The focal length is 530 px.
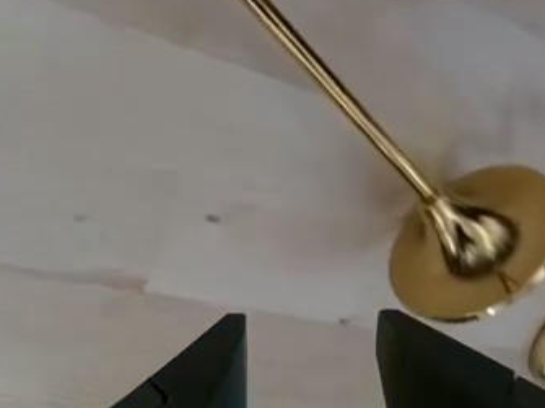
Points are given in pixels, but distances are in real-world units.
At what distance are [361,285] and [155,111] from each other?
0.12 m

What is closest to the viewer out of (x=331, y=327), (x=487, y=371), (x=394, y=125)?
(x=487, y=371)

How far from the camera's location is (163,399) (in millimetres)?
67

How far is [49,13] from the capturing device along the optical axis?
0.509 ft

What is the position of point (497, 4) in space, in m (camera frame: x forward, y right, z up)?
(0.195, 0.080, 0.071)

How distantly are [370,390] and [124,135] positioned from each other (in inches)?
7.18

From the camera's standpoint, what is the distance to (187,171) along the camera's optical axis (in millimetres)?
189

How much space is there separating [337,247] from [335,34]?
0.09 meters

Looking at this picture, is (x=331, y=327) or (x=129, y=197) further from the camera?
(x=331, y=327)

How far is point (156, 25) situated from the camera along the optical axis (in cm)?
16.5

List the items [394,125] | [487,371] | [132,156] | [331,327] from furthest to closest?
[331,327], [394,125], [132,156], [487,371]

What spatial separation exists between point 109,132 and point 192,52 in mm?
38

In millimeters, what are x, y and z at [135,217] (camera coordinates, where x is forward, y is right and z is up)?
(191, -50, -5)

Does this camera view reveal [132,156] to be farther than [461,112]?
No

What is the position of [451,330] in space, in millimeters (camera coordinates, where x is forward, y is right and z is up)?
(267, 91, -65)

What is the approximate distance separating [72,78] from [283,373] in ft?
0.53

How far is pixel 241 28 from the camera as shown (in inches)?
6.80

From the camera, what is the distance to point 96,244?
0.627ft

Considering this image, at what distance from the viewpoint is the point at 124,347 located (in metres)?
0.21

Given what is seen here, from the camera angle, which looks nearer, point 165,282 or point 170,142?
point 170,142

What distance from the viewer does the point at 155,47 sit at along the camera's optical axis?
0.551 feet

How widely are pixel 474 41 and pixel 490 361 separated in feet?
0.50

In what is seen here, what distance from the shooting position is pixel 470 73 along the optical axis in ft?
0.67
